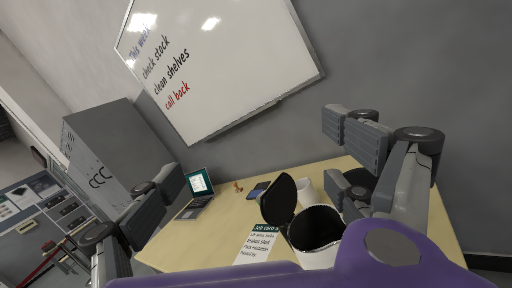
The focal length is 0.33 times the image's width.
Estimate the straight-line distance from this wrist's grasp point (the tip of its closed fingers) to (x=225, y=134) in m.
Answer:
1.121

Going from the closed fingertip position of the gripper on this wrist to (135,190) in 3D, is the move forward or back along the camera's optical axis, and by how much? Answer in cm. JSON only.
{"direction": "back", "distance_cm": 2.9}

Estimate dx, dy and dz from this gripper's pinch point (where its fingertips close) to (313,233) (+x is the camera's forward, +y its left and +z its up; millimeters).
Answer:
(310, -147, -206)

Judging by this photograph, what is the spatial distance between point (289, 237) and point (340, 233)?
15.4 cm

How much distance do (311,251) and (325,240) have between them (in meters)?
0.176

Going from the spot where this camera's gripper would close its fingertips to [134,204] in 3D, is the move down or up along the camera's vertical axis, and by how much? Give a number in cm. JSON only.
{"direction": "down", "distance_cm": 1.7}

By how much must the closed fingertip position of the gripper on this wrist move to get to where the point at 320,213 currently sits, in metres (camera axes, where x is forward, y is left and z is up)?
(0.286, -0.156, -0.147)

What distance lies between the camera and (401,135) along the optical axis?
6.8 centimetres

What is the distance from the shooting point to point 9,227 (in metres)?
5.704

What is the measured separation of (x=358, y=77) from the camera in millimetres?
719

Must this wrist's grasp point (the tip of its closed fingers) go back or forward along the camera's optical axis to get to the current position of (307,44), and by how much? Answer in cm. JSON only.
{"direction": "forward", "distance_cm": 58.5}

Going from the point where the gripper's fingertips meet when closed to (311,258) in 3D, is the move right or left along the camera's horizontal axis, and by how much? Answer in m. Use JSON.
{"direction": "right", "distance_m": 0.104}

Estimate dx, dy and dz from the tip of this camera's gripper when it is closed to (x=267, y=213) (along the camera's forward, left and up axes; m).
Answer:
(0.221, -0.027, -0.122)

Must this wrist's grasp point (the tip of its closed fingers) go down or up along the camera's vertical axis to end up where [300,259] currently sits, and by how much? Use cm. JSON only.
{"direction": "down", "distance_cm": 20.8}

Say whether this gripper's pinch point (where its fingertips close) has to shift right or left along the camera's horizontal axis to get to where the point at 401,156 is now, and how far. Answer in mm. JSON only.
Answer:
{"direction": "right", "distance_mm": 49}

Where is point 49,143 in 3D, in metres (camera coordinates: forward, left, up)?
(2.352, 2.660, 0.006)

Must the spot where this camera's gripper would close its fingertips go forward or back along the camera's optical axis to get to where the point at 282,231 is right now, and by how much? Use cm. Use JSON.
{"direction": "forward", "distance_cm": 32.6}

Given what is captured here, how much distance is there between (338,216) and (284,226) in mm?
126

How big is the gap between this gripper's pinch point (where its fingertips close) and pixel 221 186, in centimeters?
142.1

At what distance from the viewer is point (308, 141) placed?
3.175ft
